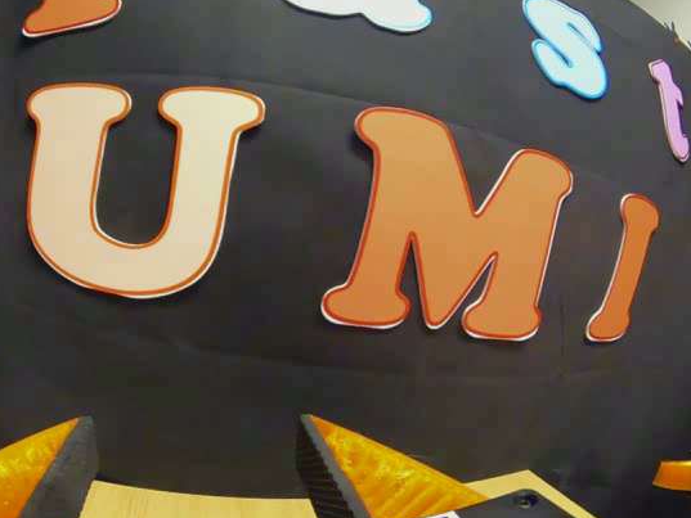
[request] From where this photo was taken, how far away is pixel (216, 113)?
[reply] 19.5 inches
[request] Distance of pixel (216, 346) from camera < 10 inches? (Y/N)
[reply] N
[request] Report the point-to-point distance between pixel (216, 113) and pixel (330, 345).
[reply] 15.4 inches
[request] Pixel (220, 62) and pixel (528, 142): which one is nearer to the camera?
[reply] pixel (220, 62)
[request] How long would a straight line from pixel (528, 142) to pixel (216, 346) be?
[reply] 22.8 inches
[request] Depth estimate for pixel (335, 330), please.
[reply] 22.4 inches
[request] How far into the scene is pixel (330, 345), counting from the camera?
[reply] 22.6 inches
